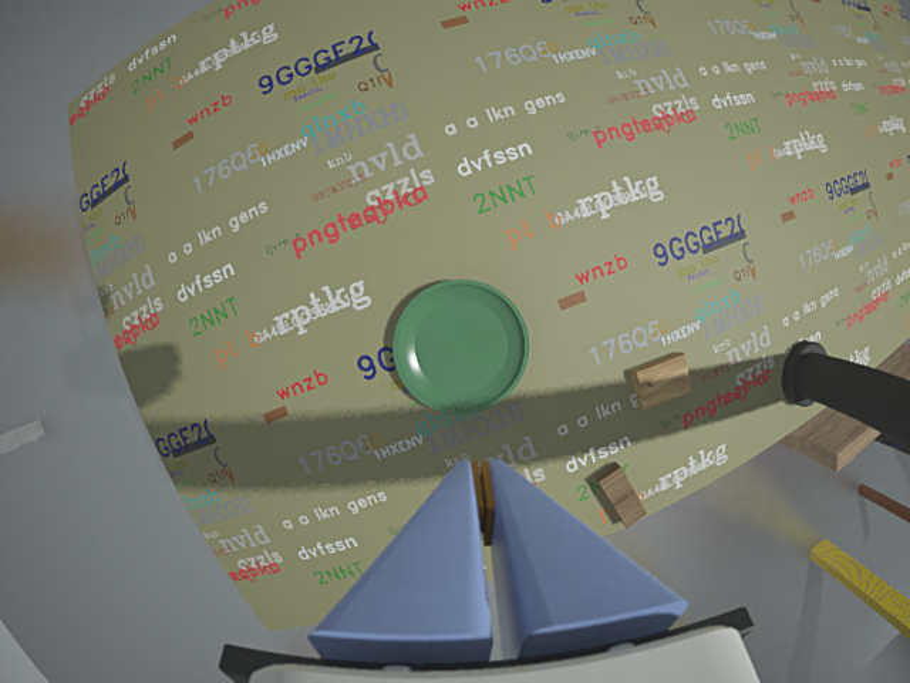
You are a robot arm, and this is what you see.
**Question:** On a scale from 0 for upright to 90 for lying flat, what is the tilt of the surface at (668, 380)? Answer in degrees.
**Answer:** 90

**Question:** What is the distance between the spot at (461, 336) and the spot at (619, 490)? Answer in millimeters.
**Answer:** 250

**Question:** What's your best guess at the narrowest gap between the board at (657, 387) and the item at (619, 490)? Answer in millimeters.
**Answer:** 67

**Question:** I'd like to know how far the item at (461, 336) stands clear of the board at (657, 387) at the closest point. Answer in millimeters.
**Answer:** 121

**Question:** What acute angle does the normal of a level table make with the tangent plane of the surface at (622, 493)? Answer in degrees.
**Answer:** 90

